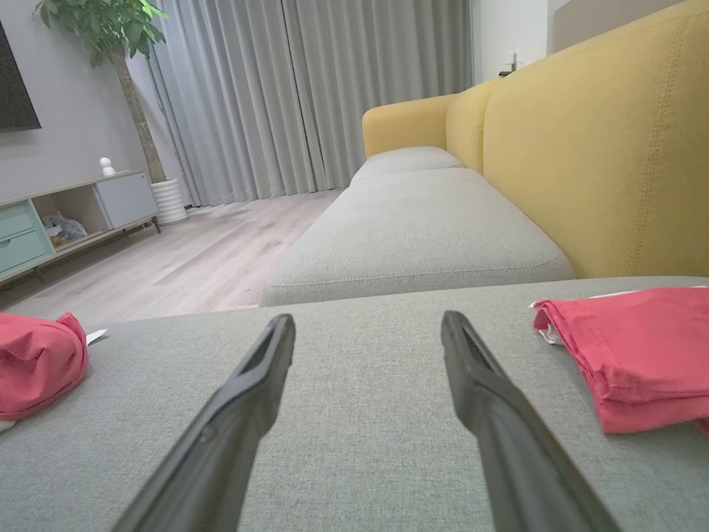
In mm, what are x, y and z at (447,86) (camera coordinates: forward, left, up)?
(3287, -818, 1562)

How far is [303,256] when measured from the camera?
715 mm

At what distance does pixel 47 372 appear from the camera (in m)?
0.313

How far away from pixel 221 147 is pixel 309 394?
3.849 m

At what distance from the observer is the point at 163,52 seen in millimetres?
3464

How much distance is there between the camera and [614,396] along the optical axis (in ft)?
0.646

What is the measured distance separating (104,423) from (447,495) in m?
0.270

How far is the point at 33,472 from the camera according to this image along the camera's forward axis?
247 mm

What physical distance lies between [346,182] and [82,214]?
85.03 inches

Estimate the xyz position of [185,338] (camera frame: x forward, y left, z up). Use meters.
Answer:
(0.412, 0.192, -0.083)

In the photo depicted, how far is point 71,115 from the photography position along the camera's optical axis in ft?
8.744

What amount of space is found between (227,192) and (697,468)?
403.2 centimetres

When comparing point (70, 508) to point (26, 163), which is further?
point (26, 163)

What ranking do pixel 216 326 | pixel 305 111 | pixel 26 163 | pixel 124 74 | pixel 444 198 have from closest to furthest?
pixel 216 326
pixel 444 198
pixel 26 163
pixel 124 74
pixel 305 111

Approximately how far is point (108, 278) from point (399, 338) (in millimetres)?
2168

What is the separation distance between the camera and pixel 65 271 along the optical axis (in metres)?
2.298

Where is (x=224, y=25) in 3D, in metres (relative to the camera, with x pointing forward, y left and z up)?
(3.337, 1.138, 2.098)

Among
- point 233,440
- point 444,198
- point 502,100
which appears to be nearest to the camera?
point 233,440

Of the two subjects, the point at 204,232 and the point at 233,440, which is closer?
the point at 233,440

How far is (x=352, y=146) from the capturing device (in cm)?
355.2

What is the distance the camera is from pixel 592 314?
25.4 cm

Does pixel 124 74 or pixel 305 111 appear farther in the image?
pixel 305 111

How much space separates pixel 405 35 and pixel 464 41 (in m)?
0.498
